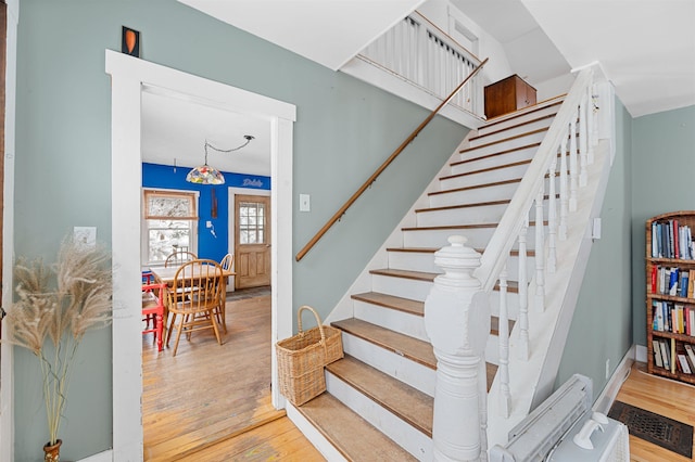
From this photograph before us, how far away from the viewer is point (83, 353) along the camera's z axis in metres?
1.38

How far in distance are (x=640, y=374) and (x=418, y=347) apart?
236cm

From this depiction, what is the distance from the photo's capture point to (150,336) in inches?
140

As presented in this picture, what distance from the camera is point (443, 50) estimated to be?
11.9ft

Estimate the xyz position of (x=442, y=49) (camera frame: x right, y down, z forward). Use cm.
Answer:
(114, -218, 363)

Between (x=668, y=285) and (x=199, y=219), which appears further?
(x=199, y=219)

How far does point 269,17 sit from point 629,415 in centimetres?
342

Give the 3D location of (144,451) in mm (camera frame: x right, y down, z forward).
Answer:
(-1064, 1162, 1595)

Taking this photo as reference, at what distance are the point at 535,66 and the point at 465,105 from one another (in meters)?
2.33

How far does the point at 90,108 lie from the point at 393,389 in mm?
2026

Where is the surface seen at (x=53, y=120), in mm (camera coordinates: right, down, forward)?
(-1289, -484, 1331)

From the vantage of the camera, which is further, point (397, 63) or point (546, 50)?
point (546, 50)

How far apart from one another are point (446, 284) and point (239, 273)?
607 centimetres

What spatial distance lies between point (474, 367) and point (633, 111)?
10.8 ft

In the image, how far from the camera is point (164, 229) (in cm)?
560

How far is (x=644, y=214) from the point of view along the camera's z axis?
2844 mm

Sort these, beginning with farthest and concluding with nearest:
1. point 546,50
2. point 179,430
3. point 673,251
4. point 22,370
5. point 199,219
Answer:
point 199,219 → point 546,50 → point 673,251 → point 179,430 → point 22,370

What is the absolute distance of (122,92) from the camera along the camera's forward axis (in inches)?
57.4

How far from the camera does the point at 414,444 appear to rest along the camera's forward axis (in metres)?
1.36

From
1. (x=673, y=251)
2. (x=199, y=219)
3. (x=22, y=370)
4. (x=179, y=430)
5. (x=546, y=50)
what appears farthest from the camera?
(x=199, y=219)

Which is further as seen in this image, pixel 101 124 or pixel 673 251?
pixel 673 251

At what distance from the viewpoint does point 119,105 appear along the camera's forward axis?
4.77 ft

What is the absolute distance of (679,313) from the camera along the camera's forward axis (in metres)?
2.46
